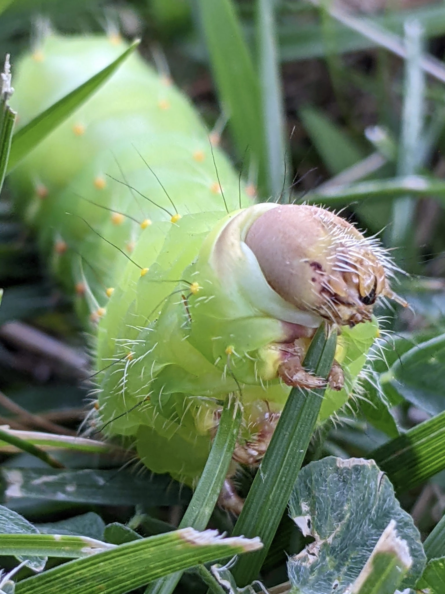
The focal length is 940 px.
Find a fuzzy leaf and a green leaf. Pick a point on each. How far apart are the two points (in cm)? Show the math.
Fuzzy leaf: pixel (344, 524), depth ≈ 4.6 cm
Green leaf: pixel (283, 459), depth ≈ 4.7 cm
Gap in the image plane ≈ 0.4 cm
Depth gap = 4.7 - 4.6 = 0.1 cm
Straight-line distance = √(gap in the image plane² + depth gap²) = √(0.4² + 0.1²) = 0.4 cm
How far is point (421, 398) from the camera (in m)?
0.056
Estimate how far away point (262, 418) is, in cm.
4.9
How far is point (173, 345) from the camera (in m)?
0.048
